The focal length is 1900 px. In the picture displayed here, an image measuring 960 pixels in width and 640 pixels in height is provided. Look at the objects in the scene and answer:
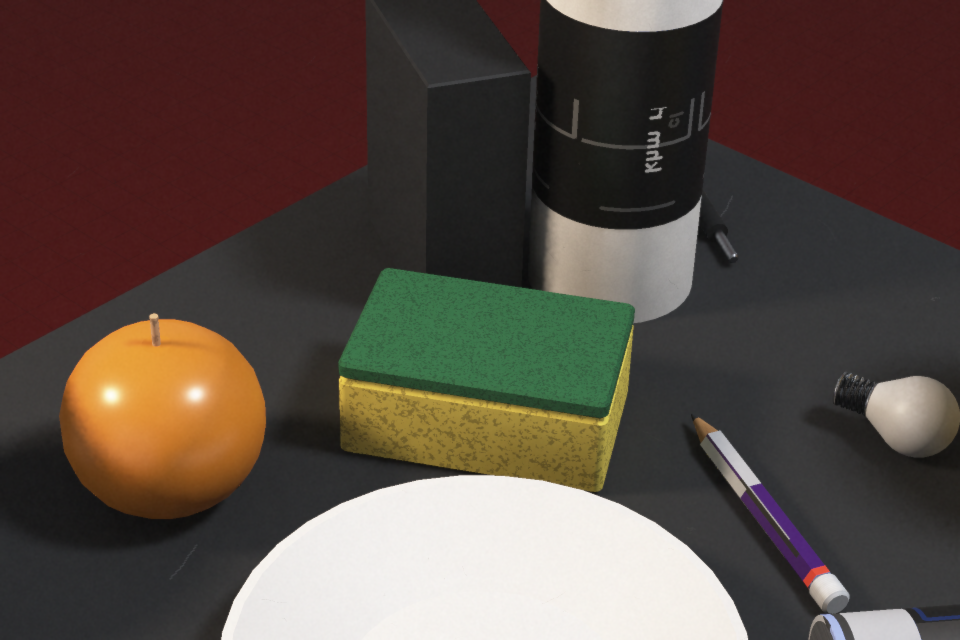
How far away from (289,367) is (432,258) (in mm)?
62

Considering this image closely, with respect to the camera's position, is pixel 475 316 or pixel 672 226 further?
pixel 672 226

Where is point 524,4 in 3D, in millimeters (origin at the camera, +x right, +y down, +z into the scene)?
(58, -412, 2473)

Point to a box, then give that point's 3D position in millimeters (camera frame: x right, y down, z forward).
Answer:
(446, 139), at (-11, -60, 625)

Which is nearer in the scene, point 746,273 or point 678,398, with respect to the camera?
point 678,398

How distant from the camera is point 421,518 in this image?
0.560 meters

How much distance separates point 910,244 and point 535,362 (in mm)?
196

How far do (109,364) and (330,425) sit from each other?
0.091 meters

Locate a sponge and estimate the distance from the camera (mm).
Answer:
[486,378], 582 mm

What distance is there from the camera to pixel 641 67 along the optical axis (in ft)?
1.996

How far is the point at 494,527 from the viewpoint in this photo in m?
0.561

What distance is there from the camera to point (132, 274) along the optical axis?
1.955m

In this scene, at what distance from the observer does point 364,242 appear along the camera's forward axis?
707 millimetres

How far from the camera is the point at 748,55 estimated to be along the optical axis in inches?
93.48

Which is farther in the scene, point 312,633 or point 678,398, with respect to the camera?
point 678,398

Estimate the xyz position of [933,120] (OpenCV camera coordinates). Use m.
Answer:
(0.539, -0.237, 2.253)

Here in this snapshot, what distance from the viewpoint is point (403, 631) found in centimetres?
53.9

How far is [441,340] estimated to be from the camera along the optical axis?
597 millimetres

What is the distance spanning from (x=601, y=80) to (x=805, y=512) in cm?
15.3
